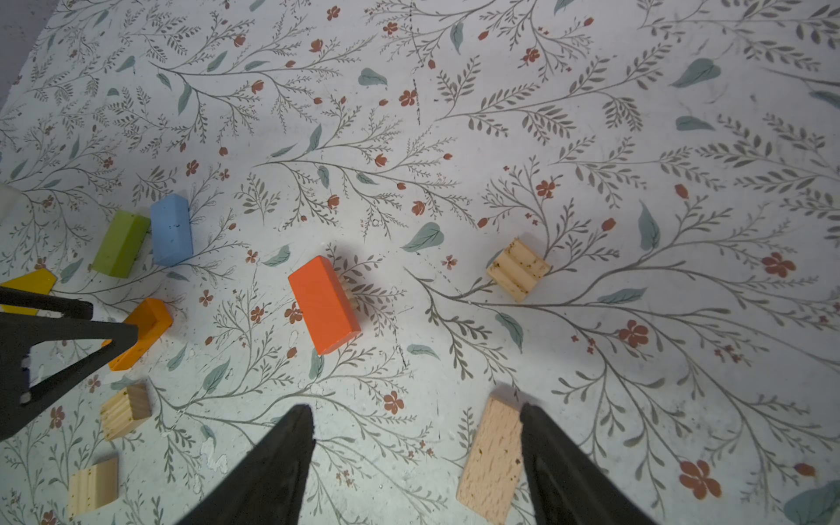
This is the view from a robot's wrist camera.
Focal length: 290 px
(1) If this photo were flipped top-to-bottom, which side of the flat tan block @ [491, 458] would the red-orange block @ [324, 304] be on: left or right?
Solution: Left.
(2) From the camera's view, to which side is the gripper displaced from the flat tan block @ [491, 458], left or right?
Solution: Left.
